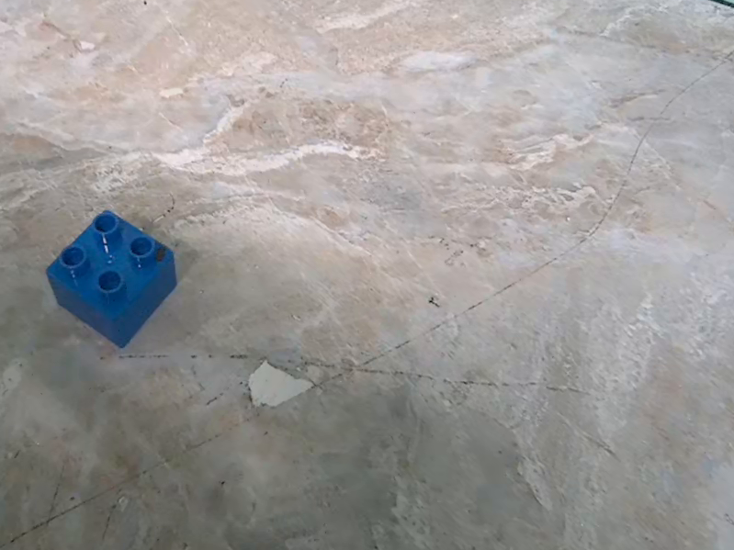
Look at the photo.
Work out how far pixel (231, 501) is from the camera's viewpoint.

That's 18.6 centimeters.

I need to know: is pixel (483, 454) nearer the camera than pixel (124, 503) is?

no

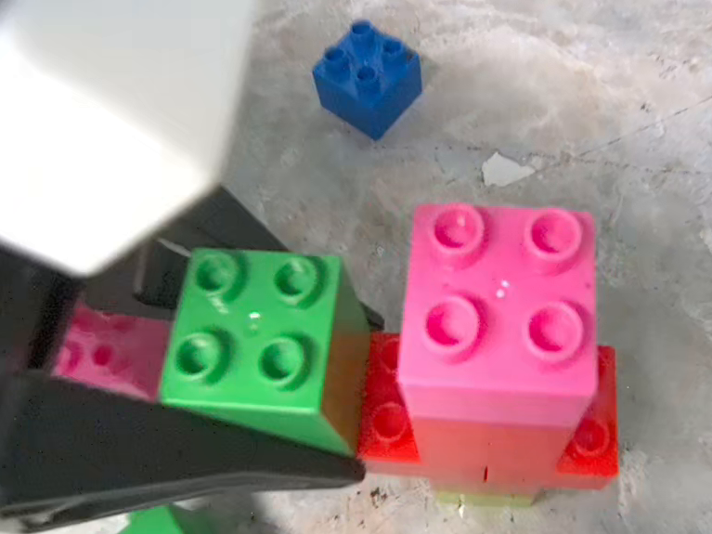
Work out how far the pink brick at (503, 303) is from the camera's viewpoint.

That's 10.6 centimeters.

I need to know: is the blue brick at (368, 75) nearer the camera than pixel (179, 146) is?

no

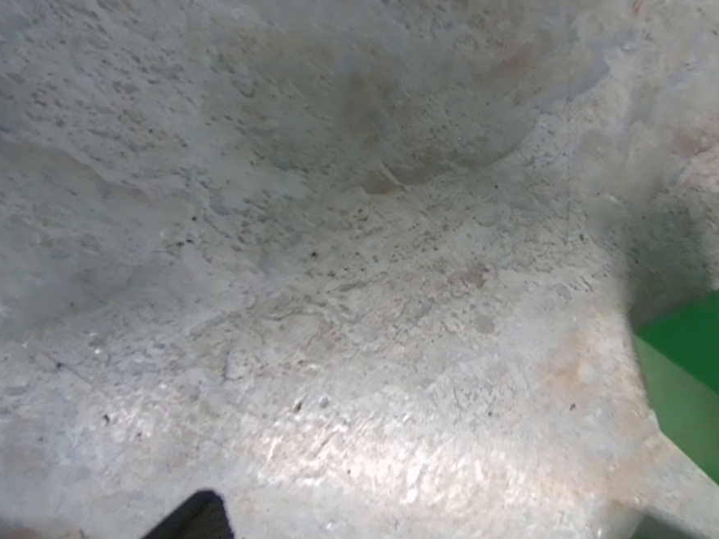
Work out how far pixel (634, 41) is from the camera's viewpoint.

That's 13.2 centimeters.

